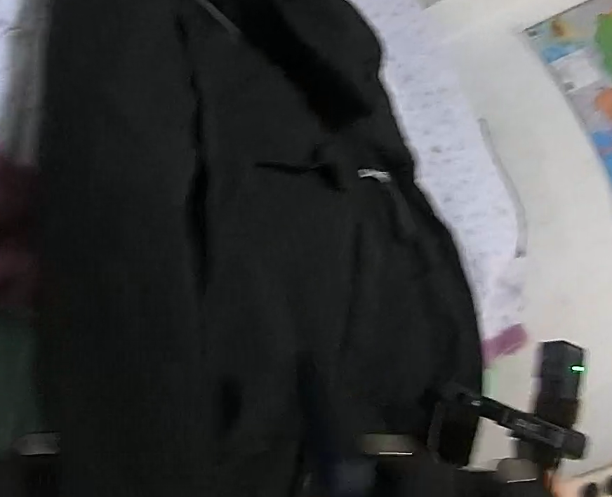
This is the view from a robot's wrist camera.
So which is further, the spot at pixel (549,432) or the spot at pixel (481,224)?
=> spot at pixel (481,224)
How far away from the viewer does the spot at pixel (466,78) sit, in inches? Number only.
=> 50.1
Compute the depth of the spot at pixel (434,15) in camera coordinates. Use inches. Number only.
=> 47.0
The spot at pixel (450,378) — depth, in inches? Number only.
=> 16.9
